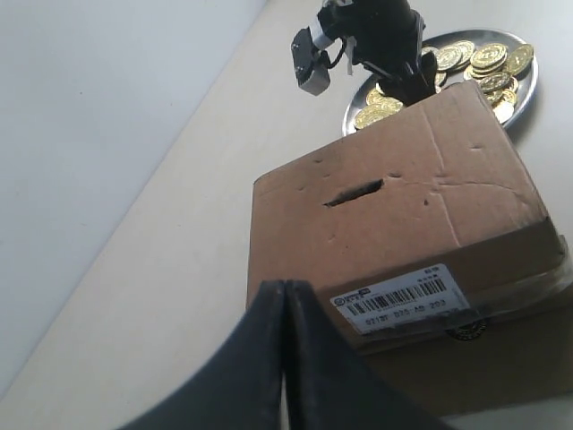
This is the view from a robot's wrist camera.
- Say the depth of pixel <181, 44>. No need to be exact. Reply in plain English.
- The photo places pixel <181, 44> at a depth of 80 centimeters.
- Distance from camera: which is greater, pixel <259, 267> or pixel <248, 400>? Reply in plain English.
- Of pixel <259, 267> and pixel <248, 400>, the more remote from the camera is pixel <259, 267>.
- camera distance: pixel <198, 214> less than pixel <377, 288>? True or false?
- false
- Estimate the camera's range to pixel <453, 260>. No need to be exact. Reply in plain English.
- In camera coordinates, pixel <453, 260> has a depth of 25 centimeters.
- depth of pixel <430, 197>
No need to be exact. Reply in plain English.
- Pixel <430, 197> lies at roughly 28 centimeters from the camera.
